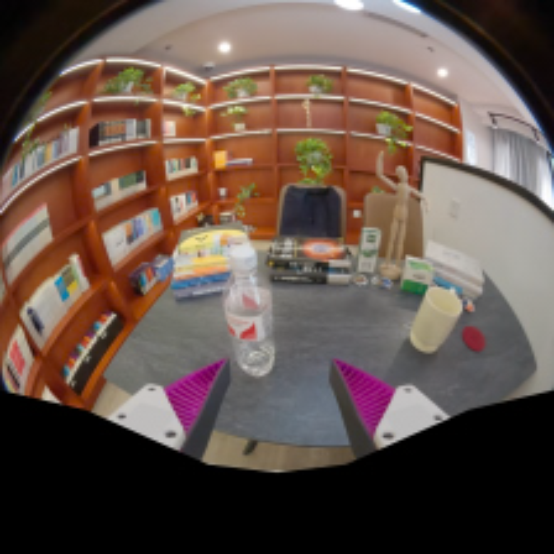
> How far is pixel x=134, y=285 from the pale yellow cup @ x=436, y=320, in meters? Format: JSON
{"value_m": 2.12}
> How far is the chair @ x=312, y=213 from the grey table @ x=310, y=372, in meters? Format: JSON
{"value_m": 0.96}
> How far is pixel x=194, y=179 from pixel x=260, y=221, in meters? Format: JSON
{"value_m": 1.06}
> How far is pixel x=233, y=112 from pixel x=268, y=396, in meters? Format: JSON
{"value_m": 2.70}
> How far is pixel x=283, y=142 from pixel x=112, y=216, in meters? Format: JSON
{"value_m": 1.99}
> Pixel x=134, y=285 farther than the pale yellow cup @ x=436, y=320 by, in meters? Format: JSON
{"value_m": 1.38}
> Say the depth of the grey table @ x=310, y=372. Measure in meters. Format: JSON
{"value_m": 0.35}
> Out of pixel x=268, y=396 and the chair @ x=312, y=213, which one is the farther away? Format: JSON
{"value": "chair @ x=312, y=213"}
